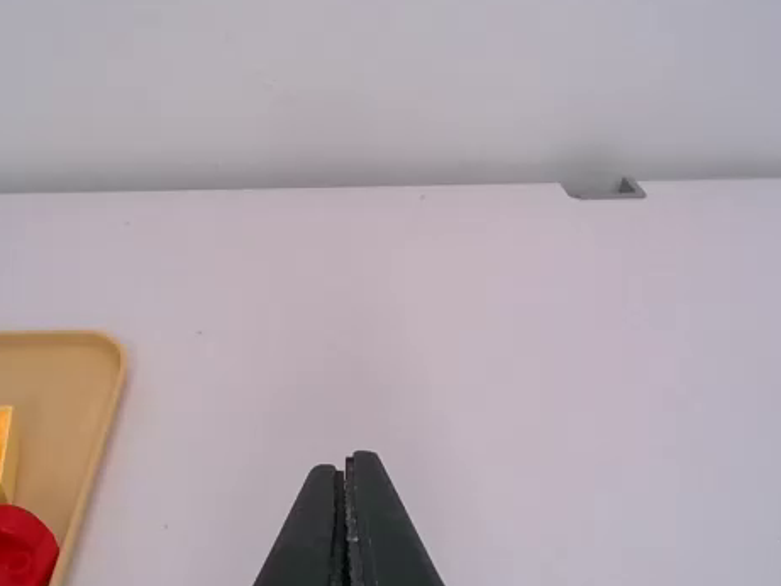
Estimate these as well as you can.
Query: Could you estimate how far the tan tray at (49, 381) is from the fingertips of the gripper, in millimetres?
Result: 318 millimetres
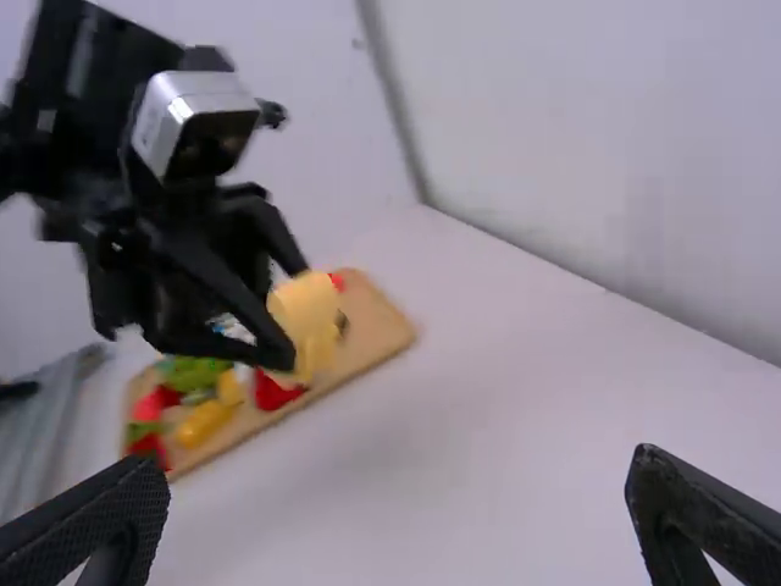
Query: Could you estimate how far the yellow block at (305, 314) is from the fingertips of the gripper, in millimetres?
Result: 139 millimetres
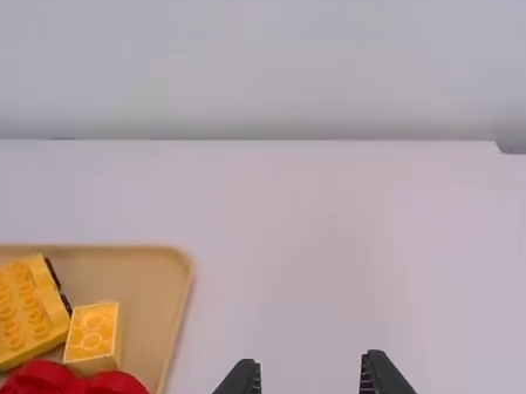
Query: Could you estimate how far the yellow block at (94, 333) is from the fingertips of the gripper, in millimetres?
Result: 269 millimetres
